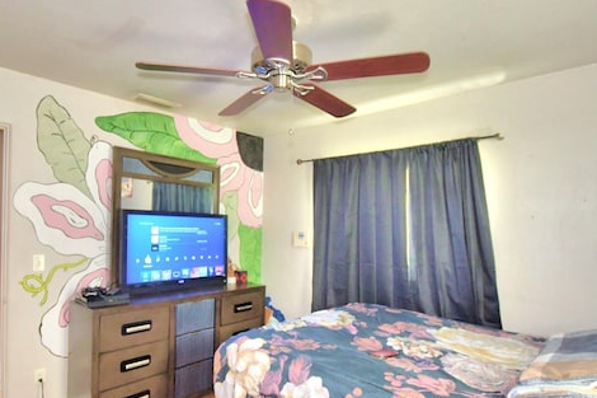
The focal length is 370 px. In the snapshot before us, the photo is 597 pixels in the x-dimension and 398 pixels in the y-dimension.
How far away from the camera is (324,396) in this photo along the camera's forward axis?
147 cm

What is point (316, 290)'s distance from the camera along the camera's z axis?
3.42m

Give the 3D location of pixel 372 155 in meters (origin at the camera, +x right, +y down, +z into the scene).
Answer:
(0.62, -0.36, 3.19)

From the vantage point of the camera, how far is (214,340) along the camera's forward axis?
291 cm

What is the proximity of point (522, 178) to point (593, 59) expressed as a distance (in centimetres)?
76

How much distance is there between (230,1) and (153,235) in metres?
1.88

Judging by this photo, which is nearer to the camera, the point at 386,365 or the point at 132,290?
the point at 386,365

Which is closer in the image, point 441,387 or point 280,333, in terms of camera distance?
point 441,387

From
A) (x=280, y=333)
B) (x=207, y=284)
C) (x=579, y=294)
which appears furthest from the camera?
(x=207, y=284)

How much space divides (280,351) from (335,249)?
1678mm

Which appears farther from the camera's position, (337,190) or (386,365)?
(337,190)

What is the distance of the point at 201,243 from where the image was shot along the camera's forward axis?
3.21 m

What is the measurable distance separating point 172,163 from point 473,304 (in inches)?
105

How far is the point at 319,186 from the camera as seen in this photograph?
3.52 metres

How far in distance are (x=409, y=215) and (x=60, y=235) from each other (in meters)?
2.66

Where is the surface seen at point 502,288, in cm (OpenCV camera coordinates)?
(141, 63, 259)

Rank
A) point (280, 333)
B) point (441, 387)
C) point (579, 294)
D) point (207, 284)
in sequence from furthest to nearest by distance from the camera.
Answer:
point (207, 284)
point (579, 294)
point (280, 333)
point (441, 387)

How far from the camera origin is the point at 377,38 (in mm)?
2033

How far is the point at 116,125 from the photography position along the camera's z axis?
2.92 meters

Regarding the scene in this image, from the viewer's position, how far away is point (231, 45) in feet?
6.74

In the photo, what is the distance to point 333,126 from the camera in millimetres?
3562

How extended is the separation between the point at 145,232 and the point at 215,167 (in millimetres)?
1040

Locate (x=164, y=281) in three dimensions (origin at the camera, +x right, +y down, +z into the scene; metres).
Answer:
(-1.11, 0.68, 2.91)
